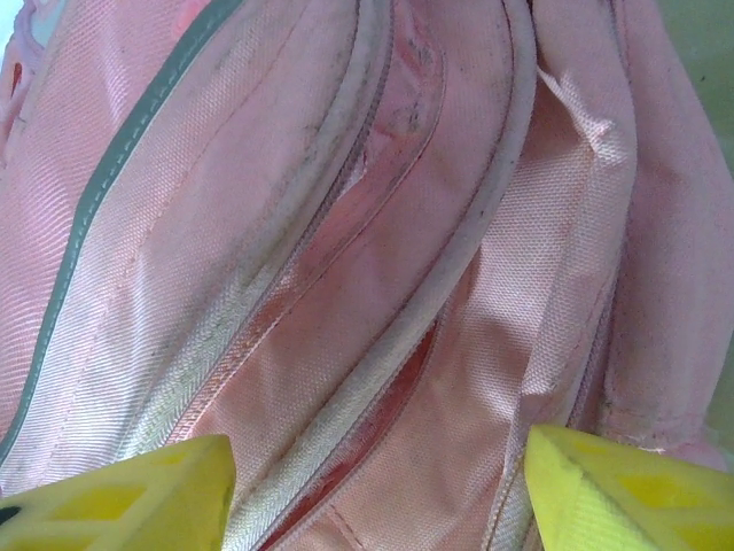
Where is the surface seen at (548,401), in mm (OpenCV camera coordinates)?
(37, 26, 93)

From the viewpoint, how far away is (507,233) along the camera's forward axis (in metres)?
0.109

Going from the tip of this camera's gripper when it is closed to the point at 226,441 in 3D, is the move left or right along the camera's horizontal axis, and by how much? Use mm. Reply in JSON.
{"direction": "left", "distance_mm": 31}

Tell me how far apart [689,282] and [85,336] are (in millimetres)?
144

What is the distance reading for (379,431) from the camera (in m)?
0.121

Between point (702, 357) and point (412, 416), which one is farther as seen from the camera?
point (412, 416)

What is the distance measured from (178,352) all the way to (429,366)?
0.063 m

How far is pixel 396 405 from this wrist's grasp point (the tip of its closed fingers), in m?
0.028

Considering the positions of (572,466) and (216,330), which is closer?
(572,466)

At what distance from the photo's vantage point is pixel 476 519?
0.381ft

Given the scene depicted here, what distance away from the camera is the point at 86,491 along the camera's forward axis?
0.070 metres

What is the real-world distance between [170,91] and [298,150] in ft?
0.116

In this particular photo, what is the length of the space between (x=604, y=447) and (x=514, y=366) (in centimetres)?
3.3

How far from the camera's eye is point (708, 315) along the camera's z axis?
0.099 m

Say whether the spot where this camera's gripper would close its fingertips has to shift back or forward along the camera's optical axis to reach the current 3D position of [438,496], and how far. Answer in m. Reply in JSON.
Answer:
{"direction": "forward", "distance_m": 0.027}

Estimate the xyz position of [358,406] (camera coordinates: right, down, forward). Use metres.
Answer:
(-0.003, 0.029, 0.101)

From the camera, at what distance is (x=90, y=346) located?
0.112 m

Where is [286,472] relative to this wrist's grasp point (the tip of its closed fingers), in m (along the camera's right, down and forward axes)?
(-0.021, 0.008, 0.009)

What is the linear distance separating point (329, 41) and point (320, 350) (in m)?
0.066

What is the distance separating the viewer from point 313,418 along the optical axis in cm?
10.1

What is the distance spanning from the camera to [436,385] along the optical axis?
0.120m

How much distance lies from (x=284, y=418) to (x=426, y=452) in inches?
1.66

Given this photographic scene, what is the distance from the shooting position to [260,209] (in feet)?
0.302

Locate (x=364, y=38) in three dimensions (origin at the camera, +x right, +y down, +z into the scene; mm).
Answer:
(-1, -49, 91)

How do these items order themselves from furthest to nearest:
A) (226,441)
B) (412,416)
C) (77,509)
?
(412,416) > (226,441) > (77,509)

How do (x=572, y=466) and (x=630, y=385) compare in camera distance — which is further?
(x=630, y=385)

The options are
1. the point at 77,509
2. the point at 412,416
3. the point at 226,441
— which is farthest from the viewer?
the point at 412,416
